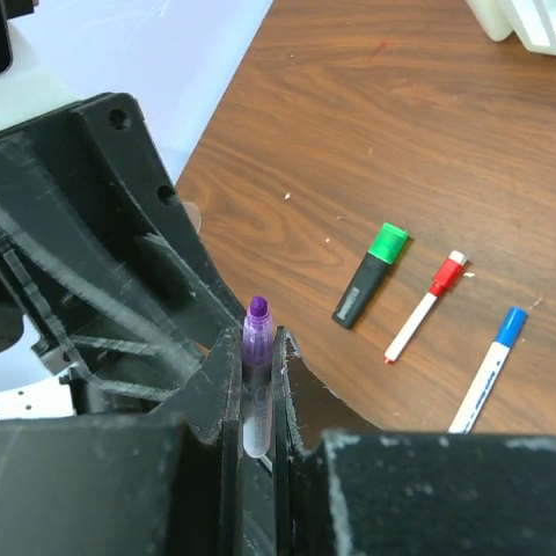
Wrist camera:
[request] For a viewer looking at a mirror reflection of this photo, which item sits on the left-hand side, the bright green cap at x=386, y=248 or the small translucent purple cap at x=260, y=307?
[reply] The bright green cap
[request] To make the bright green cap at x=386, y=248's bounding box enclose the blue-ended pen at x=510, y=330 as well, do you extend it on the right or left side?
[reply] Right
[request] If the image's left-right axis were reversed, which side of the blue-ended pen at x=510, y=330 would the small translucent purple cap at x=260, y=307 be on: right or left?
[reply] Right
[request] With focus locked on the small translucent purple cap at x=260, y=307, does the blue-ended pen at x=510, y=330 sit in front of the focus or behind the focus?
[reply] Behind the focus
